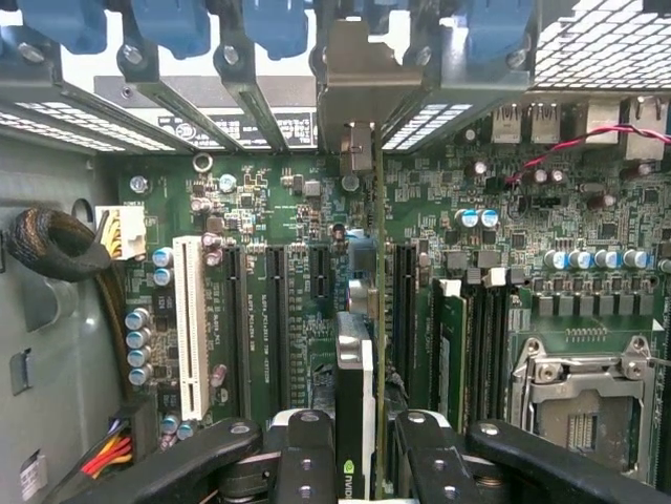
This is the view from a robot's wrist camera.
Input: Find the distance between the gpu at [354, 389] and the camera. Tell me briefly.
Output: The depth of the gpu at [354, 389] is 122 millimetres.
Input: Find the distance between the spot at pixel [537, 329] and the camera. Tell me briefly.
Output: The depth of the spot at pixel [537, 329] is 208 millimetres.
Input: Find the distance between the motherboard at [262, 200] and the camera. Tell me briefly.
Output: The depth of the motherboard at [262, 200] is 198 millimetres.
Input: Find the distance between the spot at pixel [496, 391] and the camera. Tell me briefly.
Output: The depth of the spot at pixel [496, 391] is 209 millimetres.
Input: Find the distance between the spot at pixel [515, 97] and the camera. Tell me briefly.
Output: The depth of the spot at pixel [515, 97] is 97 millimetres.
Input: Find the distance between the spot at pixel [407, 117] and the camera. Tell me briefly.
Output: The depth of the spot at pixel [407, 117] is 116 millimetres.
